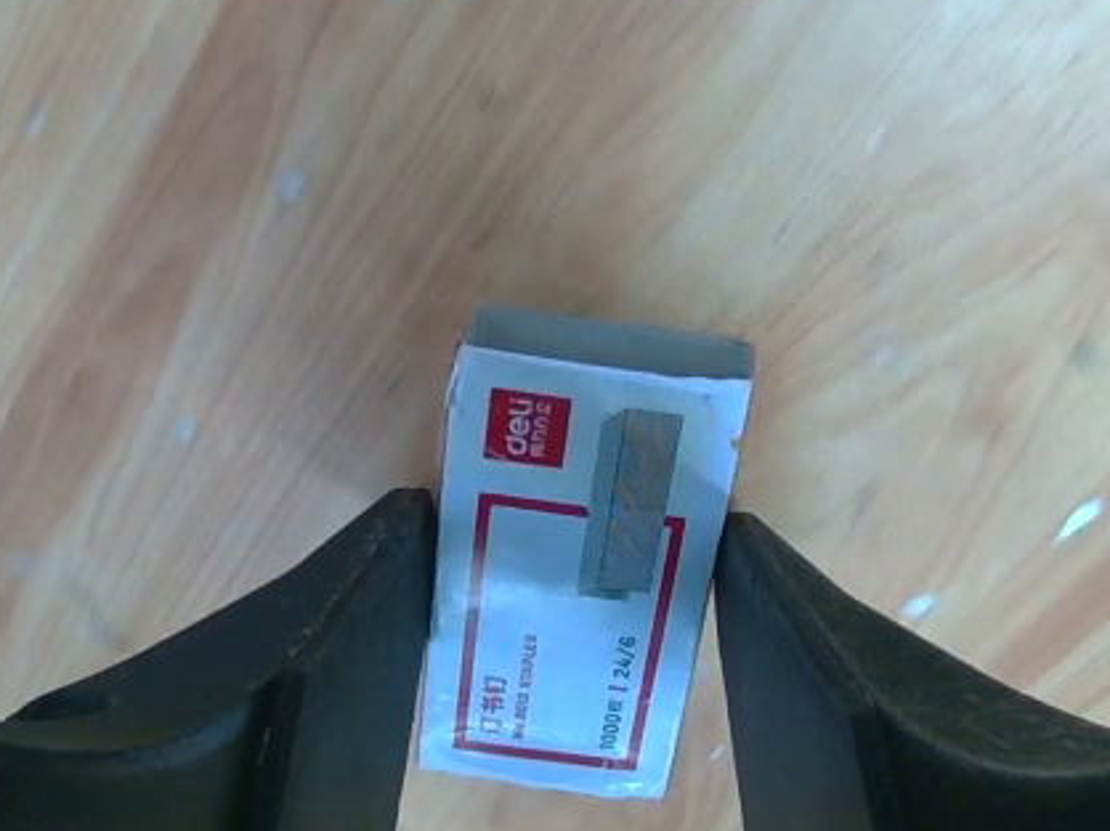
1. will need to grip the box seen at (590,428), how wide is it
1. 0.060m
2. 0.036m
2
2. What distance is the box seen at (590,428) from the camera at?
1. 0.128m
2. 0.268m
1
